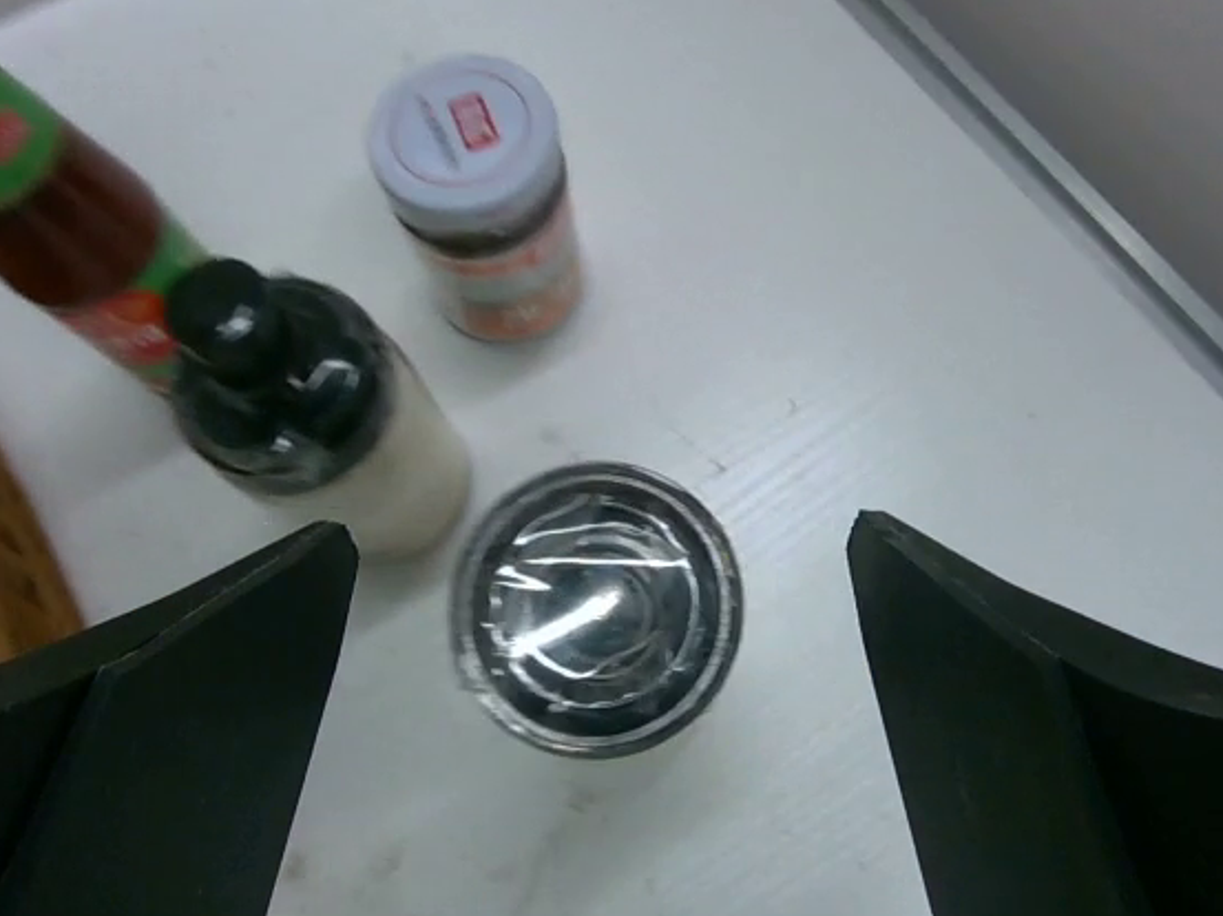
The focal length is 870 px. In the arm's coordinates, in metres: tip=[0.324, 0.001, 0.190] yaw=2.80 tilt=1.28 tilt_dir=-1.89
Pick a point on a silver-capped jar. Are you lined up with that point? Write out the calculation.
Silver-capped jar: pixel (596, 600)
Going straight down, the gripper lands at: (621, 593)
Gap right in the image ≈ -0.005 m
Gap up in the image ≈ -0.002 m
Image right, in the arm's axes = (cos(yaw), sin(yaw)) = (cos(2.80), sin(2.80)) = (-0.942, 0.335)
Image up, in the arm's axes = (-sin(yaw), cos(yaw)) = (-0.335, -0.942)
Move = gap right * image right + gap up * image up = -0.005 * (-0.942, 0.335) + (-0.002) * (-0.335, -0.942) = (0.005, 0.000) m
Target = tip + move = (0.324, 0.001) + (0.005, 0.000) = (0.329, 0.001) m
Distance to move = sqrt(0.005^2 + 0.000^2) = 0.005 m
Lined up (within 0.02 m)? 0.005 < 0.02, so yes
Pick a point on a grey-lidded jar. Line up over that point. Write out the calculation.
Grey-lidded jar: pixel (463, 136)
Going straight down, the gripper lands at: (621, 593)
Gap right in the image ≈ -0.050 m
Gap up in the image ≈ 0.151 m
Image right, in the arm's axes = (cos(yaw), sin(yaw)) = (cos(2.80), sin(2.80)) = (-0.942, 0.335)
Image up, in the arm's axes = (-sin(yaw), cos(yaw)) = (-0.335, -0.942)
Move = gap right * image right + gap up * image up = -0.050 * (-0.942, 0.335) + 0.151 * (-0.335, -0.942) = (-0.003, -0.159) m
Target = tip + move = (0.324, 0.001) + (-0.003, -0.159) = (0.321, -0.158) m
Distance to move = sqrt((-0.003)^2 + (-0.159)^2) = 0.159 m
Lined up before moving (within 0.02 m)? 0.159 >= 0.02, so no
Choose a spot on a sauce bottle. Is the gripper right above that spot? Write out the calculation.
Sauce bottle: pixel (51, 209)
Going straight down, the gripper lands at: (621, 593)
Gap right in the image ≈ -0.160 m
Gap up in the image ≈ 0.112 m
Image right, in the arm's axes = (cos(yaw), sin(yaw)) = (cos(2.80), sin(2.80)) = (-0.942, 0.335)
Image up, in the arm's axes = (-sin(yaw), cos(yaw)) = (-0.335, -0.942)
Move = gap right * image right + gap up * image up = -0.160 * (-0.942, 0.335) + 0.112 * (-0.335, -0.942) = (0.113, -0.159) m
Target = tip + move = (0.324, 0.001) + (0.113, -0.159) = (0.437, -0.158) m
Distance to move = sqrt(0.113^2 + (-0.159)^2) = 0.195 m
Lined up (within 0.02 m)? 0.195 >= 0.02, so no
